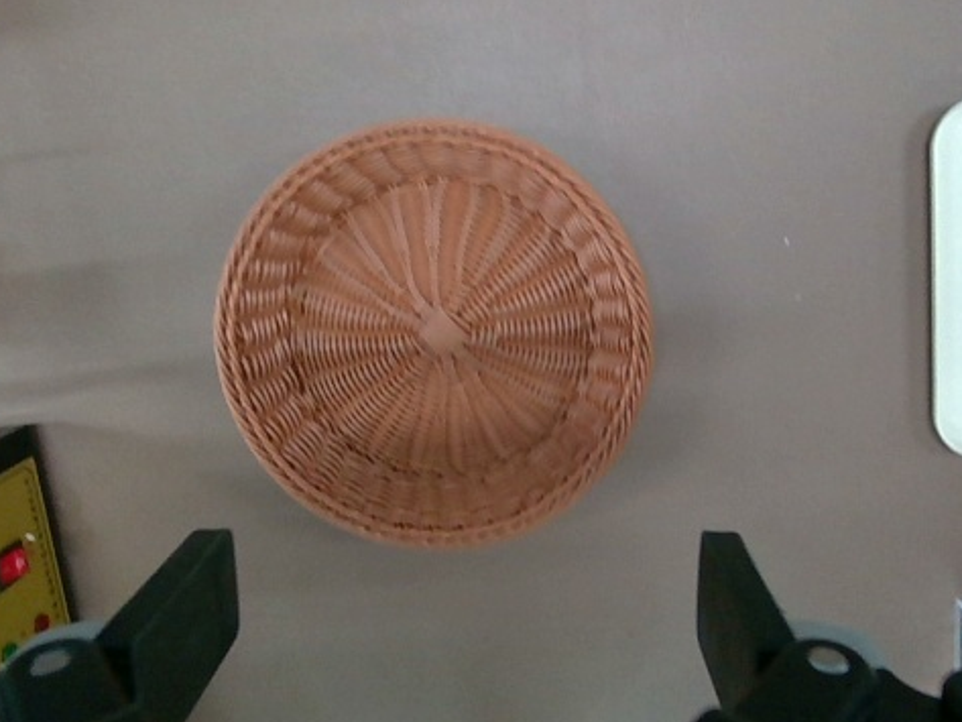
Question: Along the gripper's pointing direction, how far is the fingertip plane from the basket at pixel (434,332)? I need it in inches.
Answer: Looks like 15.9 in.

Question: How much do the fingers need to go left or right to get in line with the basket? I need it in inches.
Answer: Estimate: 2.2 in left.

